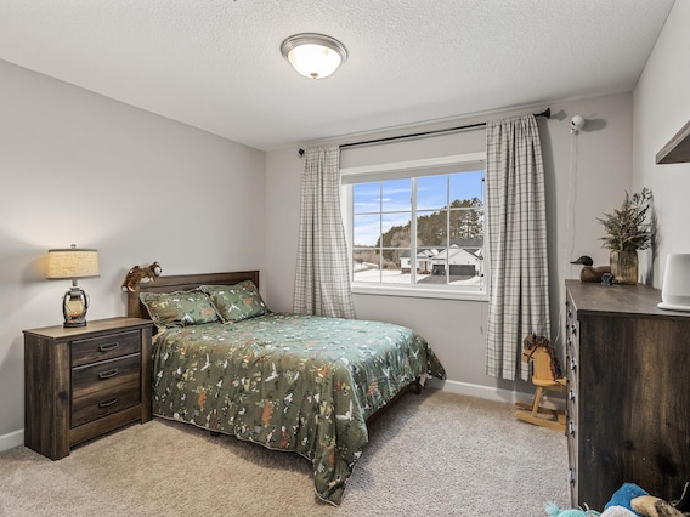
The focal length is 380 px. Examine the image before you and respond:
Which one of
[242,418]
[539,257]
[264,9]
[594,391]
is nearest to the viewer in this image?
[594,391]

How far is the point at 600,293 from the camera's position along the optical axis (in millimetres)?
1684

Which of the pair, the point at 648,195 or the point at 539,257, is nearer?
the point at 648,195

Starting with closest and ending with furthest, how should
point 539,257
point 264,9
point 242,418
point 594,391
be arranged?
point 594,391
point 264,9
point 242,418
point 539,257

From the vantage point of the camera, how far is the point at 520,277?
10.3 ft

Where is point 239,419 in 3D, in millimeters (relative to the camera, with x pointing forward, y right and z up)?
(2506, -675, -1041)

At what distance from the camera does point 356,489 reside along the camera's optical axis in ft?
6.87

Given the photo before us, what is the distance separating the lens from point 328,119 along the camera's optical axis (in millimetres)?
3599

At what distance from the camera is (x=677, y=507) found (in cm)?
104

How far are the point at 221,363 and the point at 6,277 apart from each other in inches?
59.8

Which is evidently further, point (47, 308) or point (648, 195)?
point (47, 308)

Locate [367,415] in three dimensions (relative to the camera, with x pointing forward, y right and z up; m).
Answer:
(2.46, 0.15, -1.01)

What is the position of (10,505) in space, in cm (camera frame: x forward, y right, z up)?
(203, -170, -126)

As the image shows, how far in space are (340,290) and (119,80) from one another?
8.46 ft

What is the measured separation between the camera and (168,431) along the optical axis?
9.29ft

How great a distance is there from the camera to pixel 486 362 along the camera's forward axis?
3.31 meters

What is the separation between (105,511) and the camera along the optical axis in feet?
6.42

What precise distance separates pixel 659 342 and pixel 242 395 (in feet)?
7.40

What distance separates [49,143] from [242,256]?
2.01 m

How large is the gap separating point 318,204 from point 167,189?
4.83ft

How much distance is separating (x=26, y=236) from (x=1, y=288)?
37cm

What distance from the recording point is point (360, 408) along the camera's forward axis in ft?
7.34

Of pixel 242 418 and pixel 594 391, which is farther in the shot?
pixel 242 418
